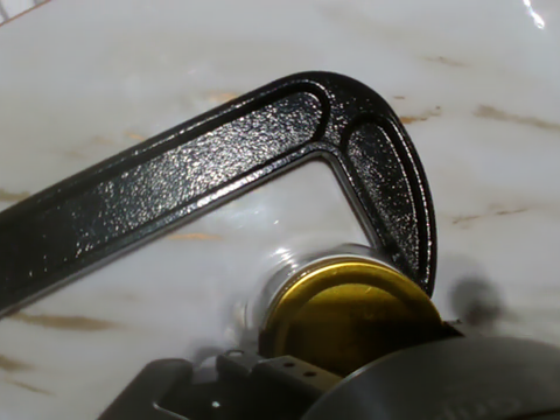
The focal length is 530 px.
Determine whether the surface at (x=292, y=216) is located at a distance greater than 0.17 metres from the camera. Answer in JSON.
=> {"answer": true}
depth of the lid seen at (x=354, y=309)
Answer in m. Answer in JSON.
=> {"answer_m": 0.205}
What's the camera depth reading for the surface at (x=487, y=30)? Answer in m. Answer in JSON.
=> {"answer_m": 0.305}
